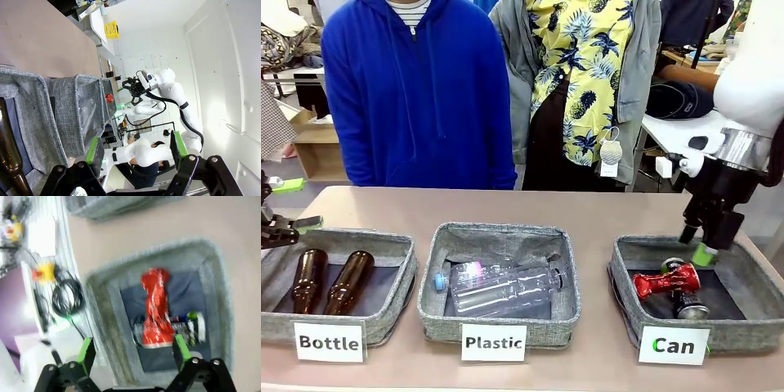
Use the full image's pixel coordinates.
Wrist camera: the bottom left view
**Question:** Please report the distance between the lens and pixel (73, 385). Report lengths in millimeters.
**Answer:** Relative to the camera, pixel (73, 385) sits at a depth of 84 mm.

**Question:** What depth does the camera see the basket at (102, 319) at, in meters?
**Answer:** The range from the camera to the basket at (102, 319) is 0.267 m.

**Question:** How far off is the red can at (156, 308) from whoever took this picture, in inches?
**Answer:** The red can at (156, 308) sits 8.8 in from the camera.

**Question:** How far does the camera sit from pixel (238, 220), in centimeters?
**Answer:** The distance from the camera to pixel (238, 220) is 20.2 cm.

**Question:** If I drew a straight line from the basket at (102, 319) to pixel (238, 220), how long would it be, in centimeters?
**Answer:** The distance from the basket at (102, 319) to pixel (238, 220) is 33.3 cm.

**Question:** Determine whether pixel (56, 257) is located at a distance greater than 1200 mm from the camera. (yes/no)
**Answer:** no

